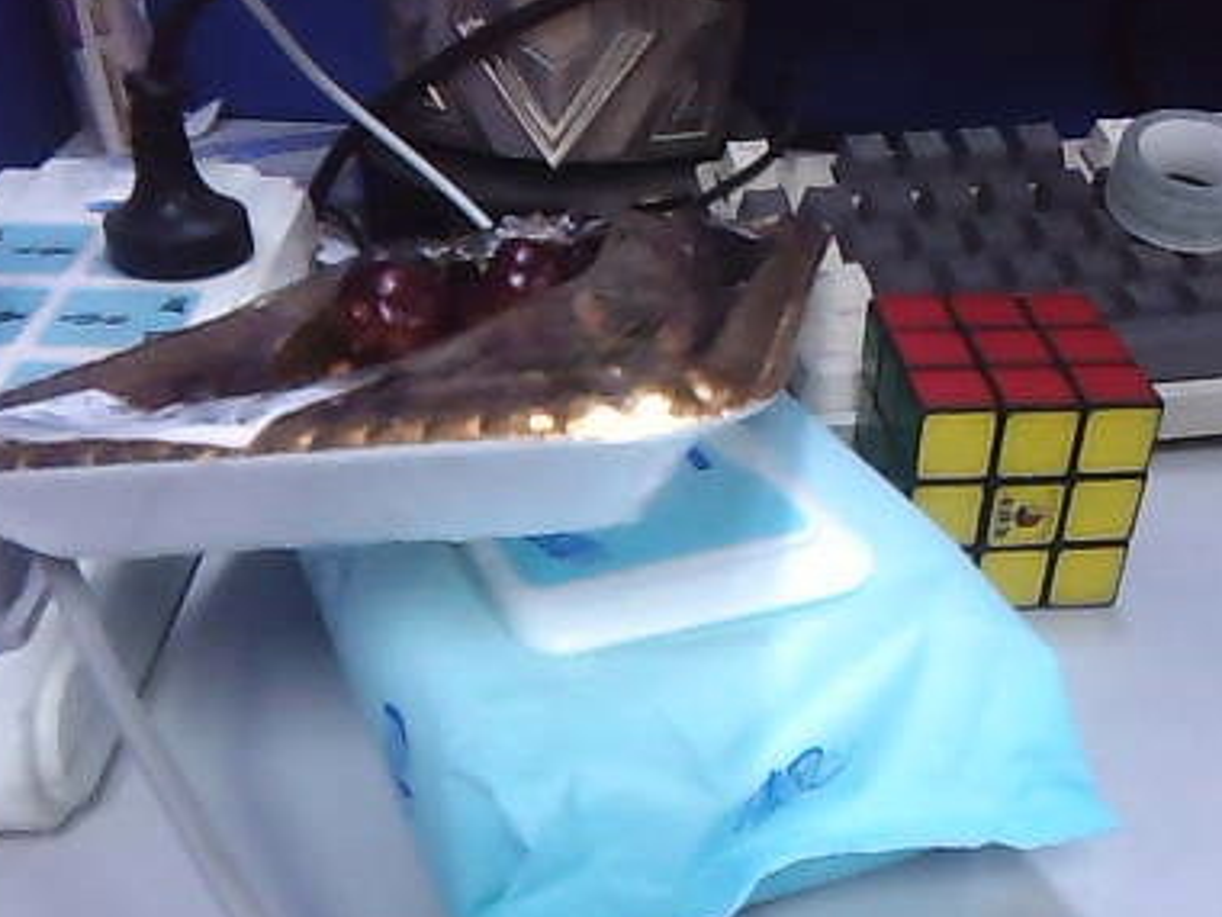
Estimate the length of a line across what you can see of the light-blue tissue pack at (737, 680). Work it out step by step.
Real size ≈ 11.4 cm
Opposite edges: (401, 788), (995, 598)
Apparent size = √((995 − 401)² + (788 − 598)²) = 624 px
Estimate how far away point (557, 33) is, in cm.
44.6
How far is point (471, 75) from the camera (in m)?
0.455
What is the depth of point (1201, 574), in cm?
36.0
